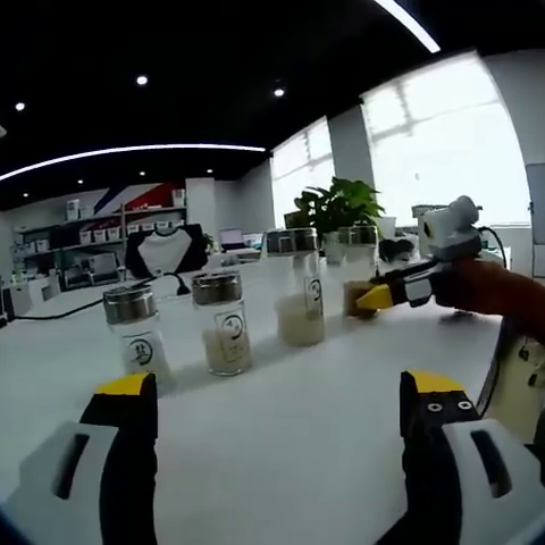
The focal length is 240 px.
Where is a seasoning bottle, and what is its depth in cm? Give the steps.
Position in the image: (218, 300)
Edge pixels: (199, 327), (246, 320)
Apparent size = √((246 - 199)² + (327 - 320)²) = 48 px
Actual size ≈ 4.1 cm
Depth = focal length · actual size / apparent size = 240 · 4.1 / 48 = 20.5 cm
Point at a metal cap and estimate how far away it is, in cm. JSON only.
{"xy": [127, 305], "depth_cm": 14.9}
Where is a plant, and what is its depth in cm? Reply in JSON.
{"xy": [346, 204], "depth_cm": 89.8}
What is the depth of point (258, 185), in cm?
485.6
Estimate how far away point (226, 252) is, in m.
3.274
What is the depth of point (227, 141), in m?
4.066
